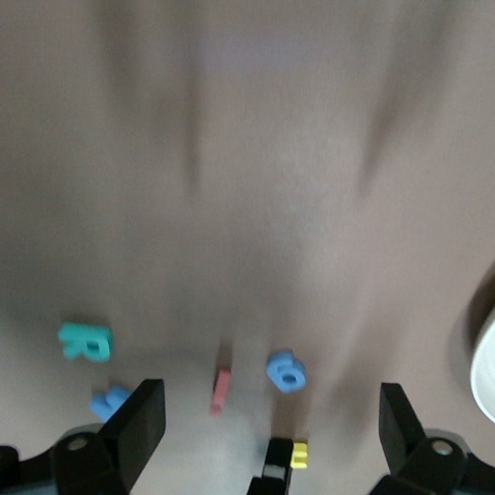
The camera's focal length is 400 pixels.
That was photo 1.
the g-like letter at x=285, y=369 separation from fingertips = 124 mm.
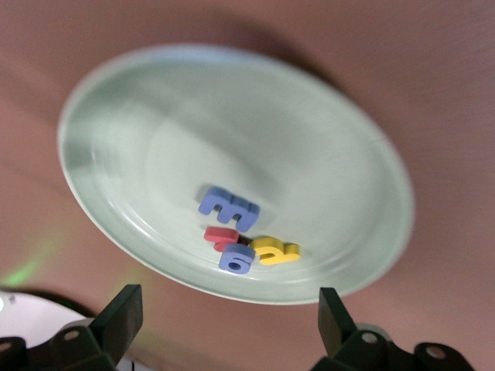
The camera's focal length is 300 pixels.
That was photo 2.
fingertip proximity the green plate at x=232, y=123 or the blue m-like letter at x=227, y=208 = The blue m-like letter.
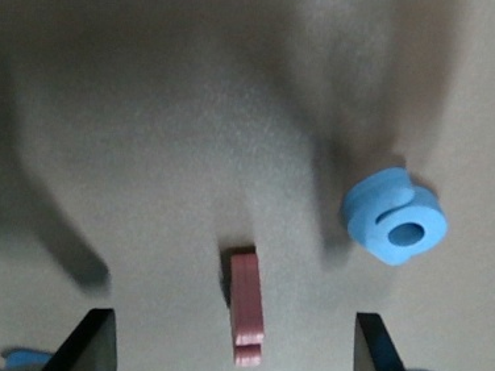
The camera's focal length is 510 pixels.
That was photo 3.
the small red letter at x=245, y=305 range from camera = 147 mm.
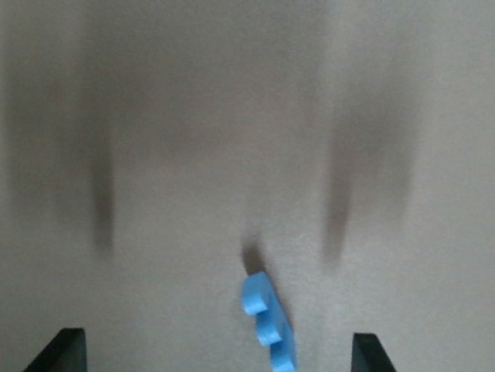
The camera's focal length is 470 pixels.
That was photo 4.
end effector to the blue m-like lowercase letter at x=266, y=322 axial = 12 mm.
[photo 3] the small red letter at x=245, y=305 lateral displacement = Right 4 mm.
